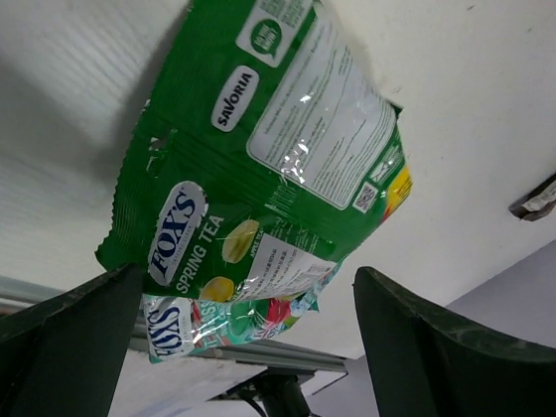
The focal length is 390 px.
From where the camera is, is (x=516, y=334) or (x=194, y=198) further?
(x=516, y=334)

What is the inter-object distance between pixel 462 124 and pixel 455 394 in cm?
22.3

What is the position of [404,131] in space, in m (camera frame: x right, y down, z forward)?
(0.074, -0.045, 0.232)

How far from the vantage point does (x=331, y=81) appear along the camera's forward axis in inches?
5.32

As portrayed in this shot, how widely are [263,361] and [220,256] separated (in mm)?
382

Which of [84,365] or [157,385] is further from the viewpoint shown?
[157,385]

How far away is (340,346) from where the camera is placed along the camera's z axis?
0.606 m

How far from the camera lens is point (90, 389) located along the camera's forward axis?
0.103 m

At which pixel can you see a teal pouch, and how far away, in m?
[198, 325], 0.249 m

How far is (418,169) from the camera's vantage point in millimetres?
275

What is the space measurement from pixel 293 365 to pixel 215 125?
0.498 meters

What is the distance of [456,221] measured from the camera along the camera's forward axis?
39.6 cm

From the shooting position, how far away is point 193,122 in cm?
12.7

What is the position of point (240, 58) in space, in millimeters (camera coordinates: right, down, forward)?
(-12, -47, 122)

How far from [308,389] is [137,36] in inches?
31.47

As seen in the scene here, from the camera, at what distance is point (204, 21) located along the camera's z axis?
121 millimetres

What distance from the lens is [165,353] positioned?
10.47 inches

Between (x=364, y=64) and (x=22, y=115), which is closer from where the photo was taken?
(x=22, y=115)
